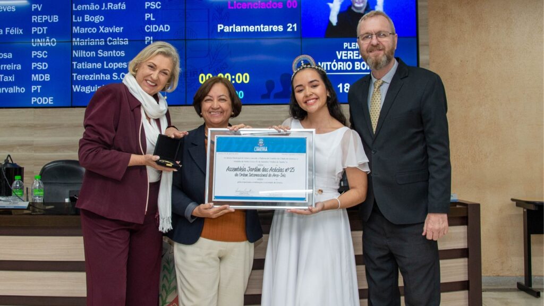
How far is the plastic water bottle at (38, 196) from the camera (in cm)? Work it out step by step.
Edges: (37, 174), (37, 213)
True span: about 31.7 cm
Span in pixels = 213 - 174 = 39 px
Focal length: about 430 px
Depth = focal length * true span / span in pixels = 430 * 31.7 / 39 = 349.5 cm
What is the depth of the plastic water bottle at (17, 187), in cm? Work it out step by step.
Edges: (20, 175), (20, 199)
True span: about 18.3 cm
Span in pixels = 199 - 175 = 24 px
Depth = focal length * true span / span in pixels = 430 * 18.3 / 24 = 327.9 cm
